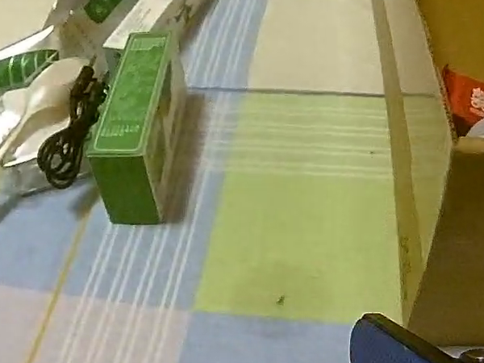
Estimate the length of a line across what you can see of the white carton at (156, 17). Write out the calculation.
True span ~ 4.4 cm
Edge pixels: (137, 2), (180, 38)
Span in the image = sqrt((180 - 137)**2 + (38 - 2)**2) = 56 px
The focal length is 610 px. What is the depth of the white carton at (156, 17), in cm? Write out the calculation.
Depth = focal length * true span / span in the image = 610 * 4.4 / 56 = 47.9 cm
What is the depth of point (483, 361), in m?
0.083
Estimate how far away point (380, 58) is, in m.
0.407
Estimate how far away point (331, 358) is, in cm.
27.0
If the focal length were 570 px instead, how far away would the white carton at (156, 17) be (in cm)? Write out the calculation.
Depth = focal length * true span / span in the image = 570 * 4.4 / 56 = 44.8 cm
